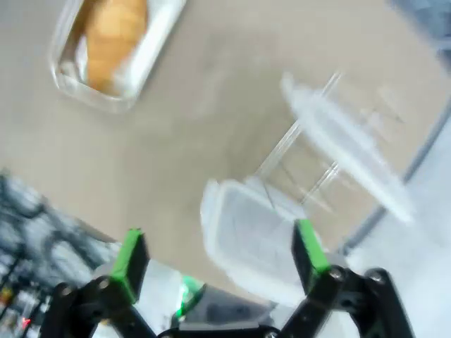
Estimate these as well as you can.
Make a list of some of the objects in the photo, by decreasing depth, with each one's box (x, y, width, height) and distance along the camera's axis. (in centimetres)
1. white plastic container: [201, 179, 104, 128], 30.3 cm
2. clear plastic tray: [49, 0, 137, 113], 29.1 cm

